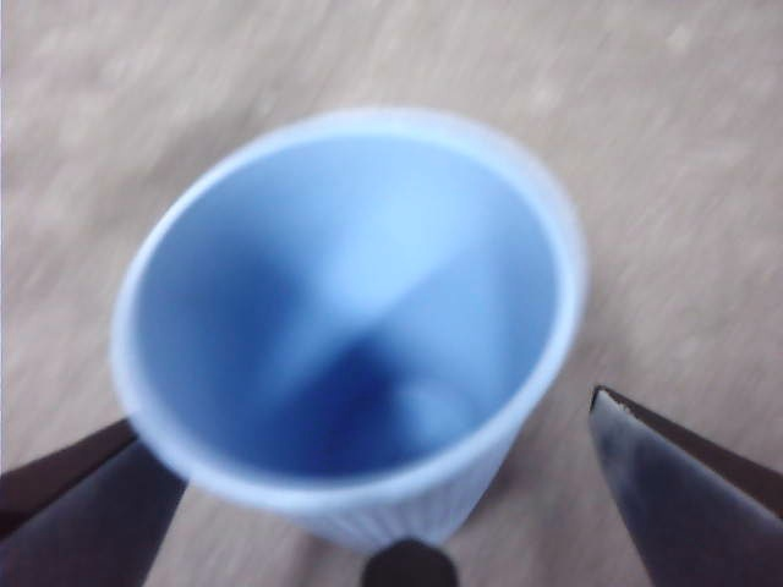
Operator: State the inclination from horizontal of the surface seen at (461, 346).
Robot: 86°.
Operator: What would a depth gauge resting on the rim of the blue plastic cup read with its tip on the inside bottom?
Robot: 9.8cm.
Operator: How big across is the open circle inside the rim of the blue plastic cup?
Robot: 7.3cm.
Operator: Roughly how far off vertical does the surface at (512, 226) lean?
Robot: 10°.
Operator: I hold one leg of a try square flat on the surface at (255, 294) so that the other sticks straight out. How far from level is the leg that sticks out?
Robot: 12°.
